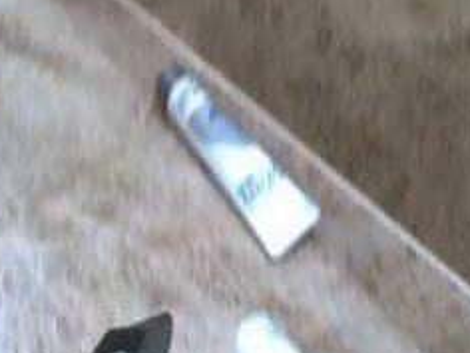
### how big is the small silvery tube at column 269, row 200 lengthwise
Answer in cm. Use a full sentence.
At its longest, the small silvery tube at column 269, row 200 measures roughly 10.9cm.

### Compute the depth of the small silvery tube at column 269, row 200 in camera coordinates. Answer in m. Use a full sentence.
Relative to the camera, the small silvery tube at column 269, row 200 sits at a depth of 0.339m.

